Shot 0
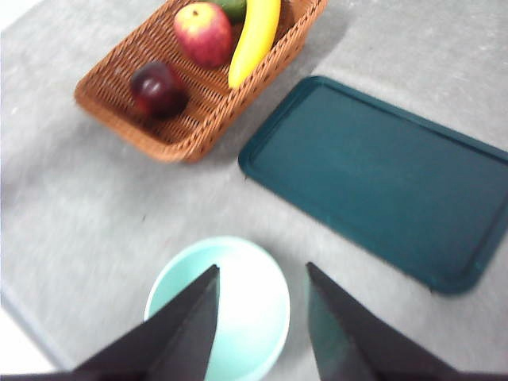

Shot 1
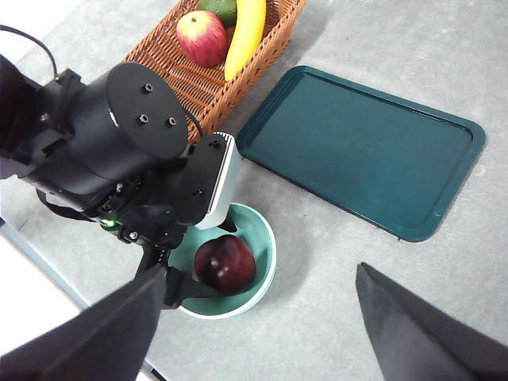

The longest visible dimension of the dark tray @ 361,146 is 10.6 in.
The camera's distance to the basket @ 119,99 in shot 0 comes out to 18.2 in.
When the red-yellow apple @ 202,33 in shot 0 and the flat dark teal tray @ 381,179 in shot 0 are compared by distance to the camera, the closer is the flat dark teal tray.
